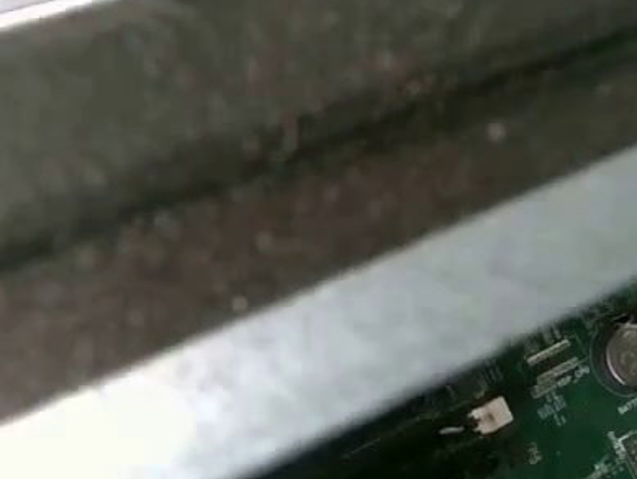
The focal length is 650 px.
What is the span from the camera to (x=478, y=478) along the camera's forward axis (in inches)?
6.62

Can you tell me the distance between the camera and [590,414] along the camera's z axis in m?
0.183

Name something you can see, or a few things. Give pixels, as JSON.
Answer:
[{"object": "grey case bar", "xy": [297, 191]}]

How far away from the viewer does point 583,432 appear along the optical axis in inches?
7.12

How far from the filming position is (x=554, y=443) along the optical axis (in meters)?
0.178

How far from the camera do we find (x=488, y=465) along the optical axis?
0.168 metres

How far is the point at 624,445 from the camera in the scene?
0.597ft

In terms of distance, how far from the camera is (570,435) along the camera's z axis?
0.180 m

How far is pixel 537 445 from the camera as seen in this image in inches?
6.99
